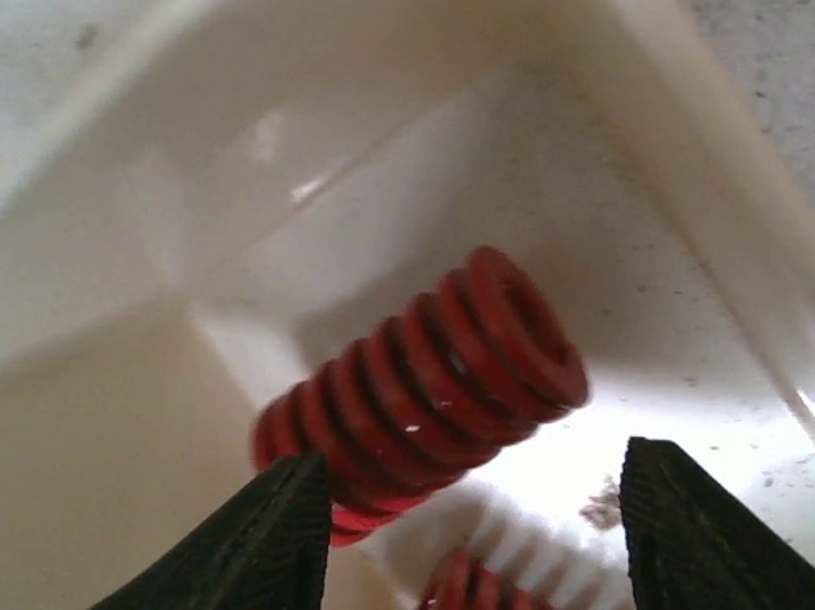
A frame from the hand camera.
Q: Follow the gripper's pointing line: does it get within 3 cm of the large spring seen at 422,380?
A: Yes.
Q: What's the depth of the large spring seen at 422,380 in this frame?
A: About 10 cm.
